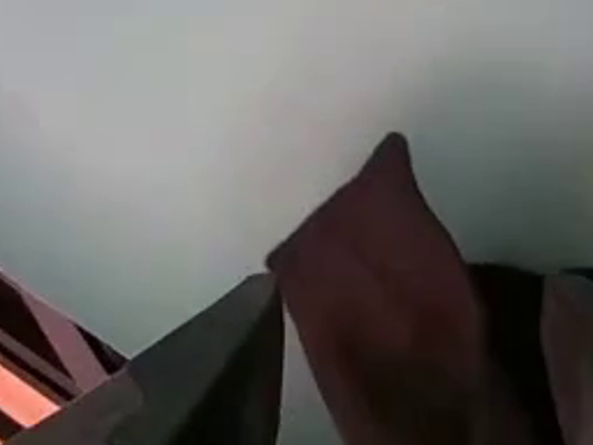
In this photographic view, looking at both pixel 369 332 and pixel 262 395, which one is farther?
pixel 369 332

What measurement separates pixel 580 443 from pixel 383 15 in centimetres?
9.4

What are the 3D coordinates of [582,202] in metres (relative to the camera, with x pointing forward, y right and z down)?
(0.157, 0.061, -0.004)

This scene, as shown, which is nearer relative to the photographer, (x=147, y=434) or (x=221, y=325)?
(x=147, y=434)

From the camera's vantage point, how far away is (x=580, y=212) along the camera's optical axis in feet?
0.522

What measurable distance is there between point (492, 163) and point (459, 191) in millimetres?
11

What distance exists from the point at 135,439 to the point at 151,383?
11mm

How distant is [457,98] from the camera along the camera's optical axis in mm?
156

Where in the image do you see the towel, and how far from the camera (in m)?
(394, 337), 0.162 m

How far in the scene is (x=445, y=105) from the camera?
15.8cm

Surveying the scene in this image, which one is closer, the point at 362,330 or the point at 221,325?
the point at 221,325

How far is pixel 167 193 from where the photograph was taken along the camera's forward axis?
0.719 feet

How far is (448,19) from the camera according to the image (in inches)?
5.73

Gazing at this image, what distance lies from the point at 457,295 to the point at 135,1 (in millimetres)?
103

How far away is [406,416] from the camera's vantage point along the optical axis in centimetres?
16.1

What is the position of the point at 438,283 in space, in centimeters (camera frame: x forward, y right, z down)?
(15.7, 3.0, 1.3)

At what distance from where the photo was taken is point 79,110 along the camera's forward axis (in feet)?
0.706

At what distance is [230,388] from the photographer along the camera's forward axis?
7.8cm
